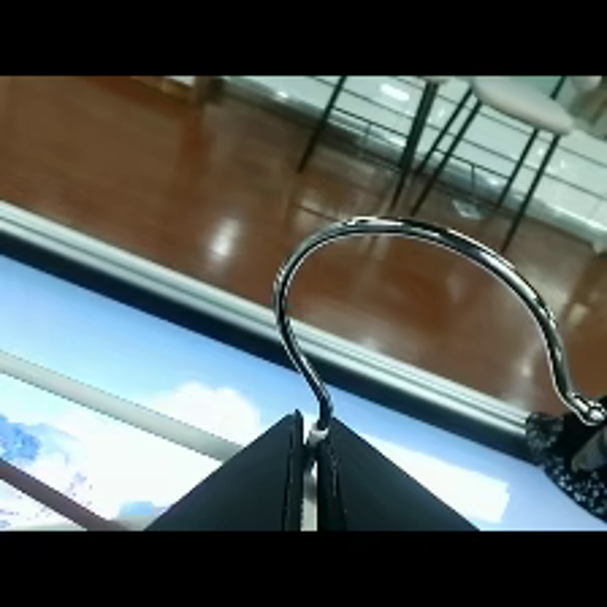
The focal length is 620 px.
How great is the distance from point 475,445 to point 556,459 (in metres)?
0.116

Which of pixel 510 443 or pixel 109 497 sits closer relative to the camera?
pixel 109 497

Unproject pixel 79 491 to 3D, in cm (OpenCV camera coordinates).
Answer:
(-21.2, 17.3, 69.5)

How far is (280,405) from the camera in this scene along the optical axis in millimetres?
882

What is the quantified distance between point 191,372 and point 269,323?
0.159 meters

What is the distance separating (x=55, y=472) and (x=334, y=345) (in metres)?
0.460

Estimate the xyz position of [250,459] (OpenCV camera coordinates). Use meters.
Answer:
(-0.004, 0.027, 0.138)

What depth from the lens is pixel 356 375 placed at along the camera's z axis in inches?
37.55

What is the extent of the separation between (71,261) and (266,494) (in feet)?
2.912

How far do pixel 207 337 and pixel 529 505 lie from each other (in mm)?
530

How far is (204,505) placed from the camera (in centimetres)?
11.4

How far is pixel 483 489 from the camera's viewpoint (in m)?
0.894

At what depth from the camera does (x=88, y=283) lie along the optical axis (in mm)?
930

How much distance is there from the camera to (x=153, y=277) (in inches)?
37.40

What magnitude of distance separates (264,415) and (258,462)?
0.725 metres

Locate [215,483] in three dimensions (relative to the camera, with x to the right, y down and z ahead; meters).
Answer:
(-0.011, 0.029, 0.124)

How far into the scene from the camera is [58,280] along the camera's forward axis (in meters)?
0.912

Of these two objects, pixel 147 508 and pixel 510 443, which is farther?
pixel 510 443

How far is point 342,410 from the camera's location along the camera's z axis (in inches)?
35.90

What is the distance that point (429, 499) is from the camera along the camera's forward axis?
0.118 m
